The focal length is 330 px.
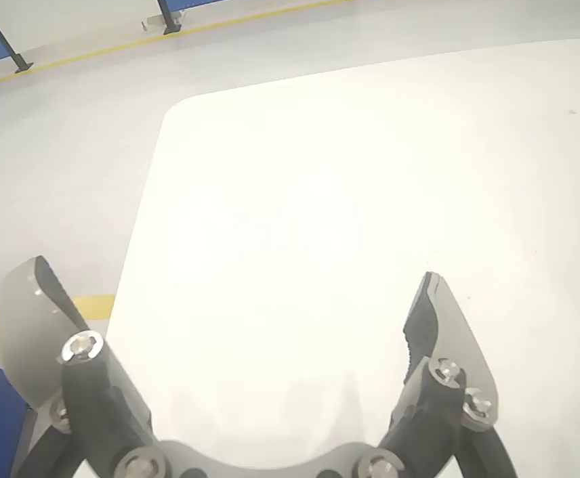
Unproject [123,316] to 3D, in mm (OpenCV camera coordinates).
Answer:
(-156, 72, 287)

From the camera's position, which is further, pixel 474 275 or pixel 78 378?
pixel 474 275

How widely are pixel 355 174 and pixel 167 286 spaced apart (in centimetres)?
23.6

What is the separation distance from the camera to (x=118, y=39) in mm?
2869

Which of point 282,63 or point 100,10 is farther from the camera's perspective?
point 100,10

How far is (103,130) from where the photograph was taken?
77.88 inches

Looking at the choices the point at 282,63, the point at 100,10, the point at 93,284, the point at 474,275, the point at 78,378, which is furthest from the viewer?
the point at 100,10

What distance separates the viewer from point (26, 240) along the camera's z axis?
1443 mm

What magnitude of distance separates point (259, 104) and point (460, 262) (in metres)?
0.35

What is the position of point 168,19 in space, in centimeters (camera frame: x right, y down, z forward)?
(-104.6, -189.8, 276.8)

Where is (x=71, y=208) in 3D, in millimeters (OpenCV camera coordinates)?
(-1103, -160, 1548)

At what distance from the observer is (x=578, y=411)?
0.674 ft

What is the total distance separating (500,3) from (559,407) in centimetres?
295.5

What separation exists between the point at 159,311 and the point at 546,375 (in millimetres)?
307

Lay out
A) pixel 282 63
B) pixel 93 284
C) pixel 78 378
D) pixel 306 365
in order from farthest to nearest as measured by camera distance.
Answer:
1. pixel 282 63
2. pixel 93 284
3. pixel 306 365
4. pixel 78 378

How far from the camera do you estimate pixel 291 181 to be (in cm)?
37.9

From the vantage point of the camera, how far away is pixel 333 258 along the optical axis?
306 mm

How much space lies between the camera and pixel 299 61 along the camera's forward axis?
7.025ft

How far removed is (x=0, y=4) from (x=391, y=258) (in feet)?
12.71

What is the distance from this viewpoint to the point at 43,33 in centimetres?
271.3

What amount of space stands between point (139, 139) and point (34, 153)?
760mm

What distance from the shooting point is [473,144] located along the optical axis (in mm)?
384

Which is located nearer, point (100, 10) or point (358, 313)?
point (358, 313)
